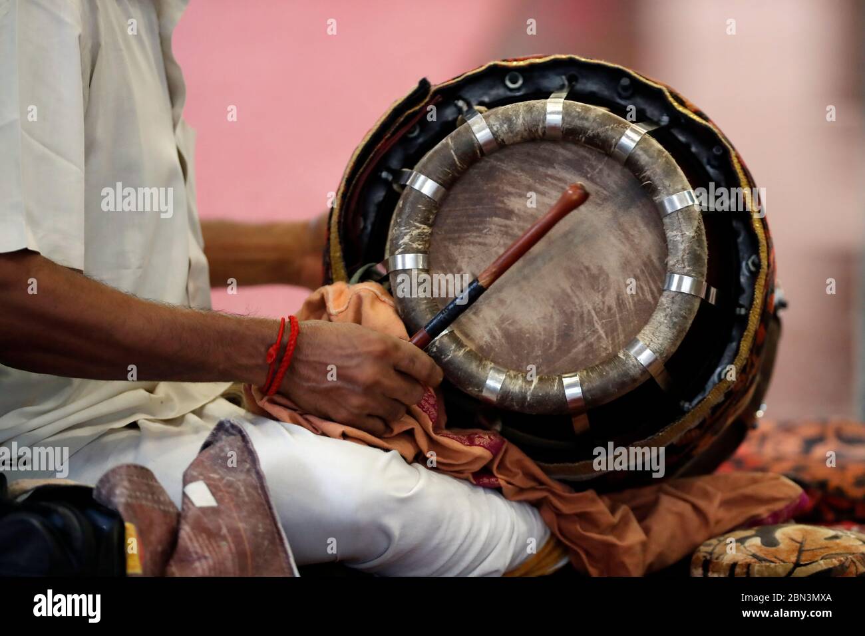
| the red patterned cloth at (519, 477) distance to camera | 129.7 centimeters. |
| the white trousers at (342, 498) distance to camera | 119.3 centimeters. |
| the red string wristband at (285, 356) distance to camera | 121.7 centimeters. |
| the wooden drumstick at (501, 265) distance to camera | 126.1 centimeters. |
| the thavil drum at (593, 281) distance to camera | 129.8 centimeters. |
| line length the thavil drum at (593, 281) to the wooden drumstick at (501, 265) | 9.6 centimeters. |
